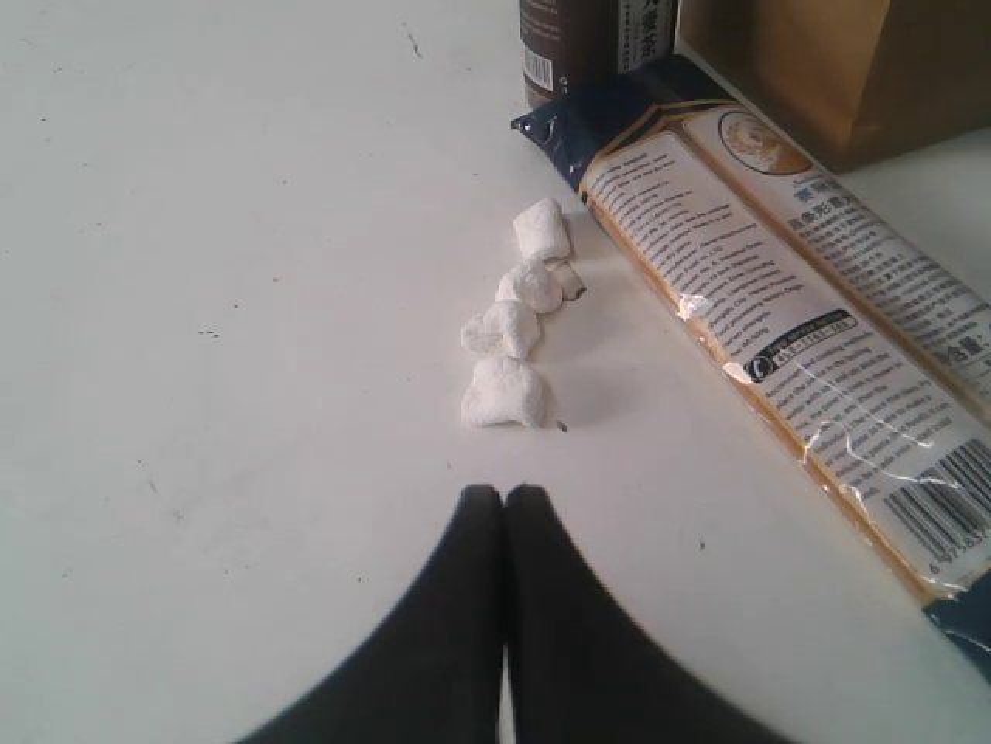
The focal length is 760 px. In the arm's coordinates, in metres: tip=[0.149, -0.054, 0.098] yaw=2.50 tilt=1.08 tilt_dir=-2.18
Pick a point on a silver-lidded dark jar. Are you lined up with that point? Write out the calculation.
Silver-lidded dark jar: at (596, 37)
Spot straight below the gripper: (521, 740)
Offset right in the image: about 0.039 m
Offset up in the image: about 0.264 m
Image right, in the arm's axes = (cos(yaw), sin(yaw)) = (cos(2.50), sin(2.50)) = (-0.801, 0.598)
Image up, in the arm's axes = (-sin(yaw), cos(yaw)) = (-0.598, -0.801)
Move = offset right * image right + offset up * image up = 0.039 * (-0.801, 0.598) + 0.264 * (-0.598, -0.801) = (-0.189, -0.188) m
New position = tip + move = (0.149, -0.054) + (-0.189, -0.188) = (-0.040, -0.242) m
Length of the move = sqrt((-0.189)^2 + (-0.188)^2) = 0.267 m
Lined up (within 0.02 m)? 0.267 >= 0.02, so no
